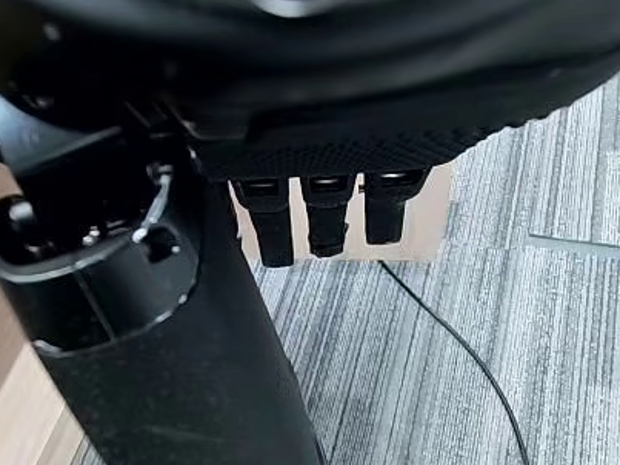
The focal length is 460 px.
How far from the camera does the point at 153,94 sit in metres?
0.059

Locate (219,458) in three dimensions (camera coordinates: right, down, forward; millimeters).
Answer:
(-17, 41, 81)

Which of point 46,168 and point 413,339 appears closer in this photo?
point 46,168

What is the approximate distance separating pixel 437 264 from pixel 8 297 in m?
0.626

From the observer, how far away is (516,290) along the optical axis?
2.021 feet

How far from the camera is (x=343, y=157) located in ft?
0.240

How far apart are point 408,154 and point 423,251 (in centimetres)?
52.6

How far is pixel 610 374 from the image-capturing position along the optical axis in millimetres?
547

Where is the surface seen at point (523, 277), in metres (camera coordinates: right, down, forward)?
(0.271, 0.060, 0.624)

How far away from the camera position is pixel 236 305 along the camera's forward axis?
8.2 cm

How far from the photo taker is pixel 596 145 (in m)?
0.716

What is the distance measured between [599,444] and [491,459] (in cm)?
11.2

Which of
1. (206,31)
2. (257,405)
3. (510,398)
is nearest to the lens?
(206,31)

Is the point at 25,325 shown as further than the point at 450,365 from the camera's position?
No

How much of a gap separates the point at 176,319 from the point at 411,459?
0.529m

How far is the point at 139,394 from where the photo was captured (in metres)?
0.071

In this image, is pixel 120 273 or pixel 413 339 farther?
pixel 413 339

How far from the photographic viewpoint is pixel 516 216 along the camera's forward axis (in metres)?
0.673

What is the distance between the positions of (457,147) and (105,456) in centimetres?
7.8

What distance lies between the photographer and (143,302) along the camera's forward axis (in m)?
0.066

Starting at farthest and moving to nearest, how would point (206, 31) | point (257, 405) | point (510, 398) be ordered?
point (510, 398)
point (257, 405)
point (206, 31)

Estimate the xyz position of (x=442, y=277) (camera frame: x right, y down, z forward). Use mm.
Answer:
(174, 62, 639)

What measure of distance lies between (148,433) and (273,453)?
26 mm
